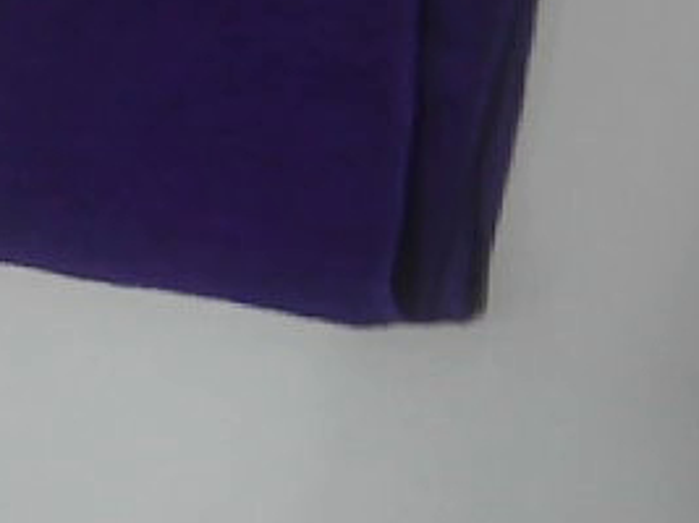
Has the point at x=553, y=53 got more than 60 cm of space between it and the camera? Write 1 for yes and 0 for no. 0
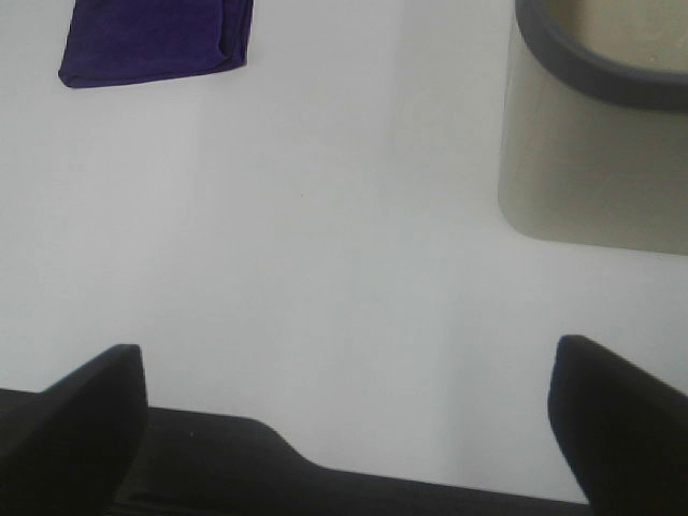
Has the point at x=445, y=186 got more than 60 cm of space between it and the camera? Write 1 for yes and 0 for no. 0
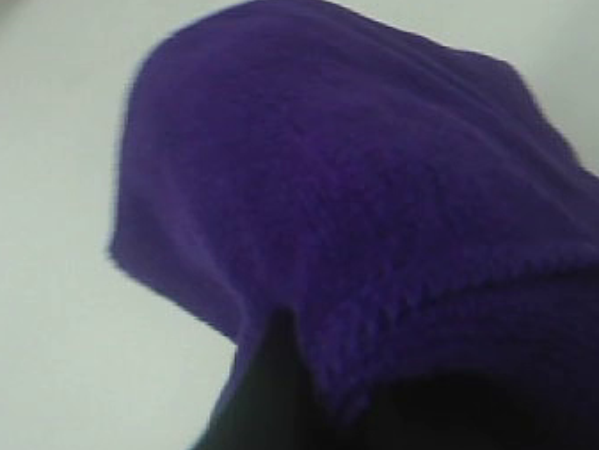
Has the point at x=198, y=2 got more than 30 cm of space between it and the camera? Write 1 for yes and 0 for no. 1
